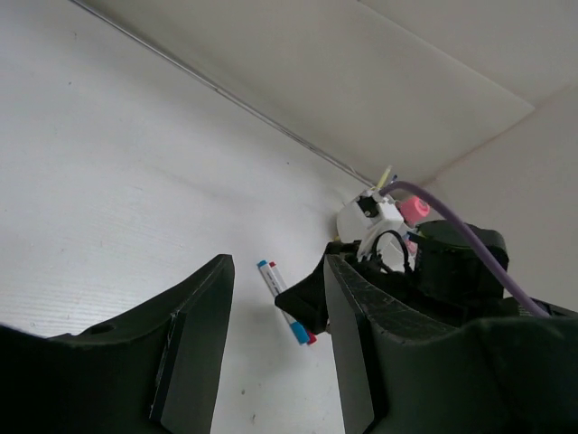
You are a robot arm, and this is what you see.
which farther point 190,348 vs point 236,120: point 236,120
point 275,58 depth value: 63.6cm
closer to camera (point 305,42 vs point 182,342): point 182,342
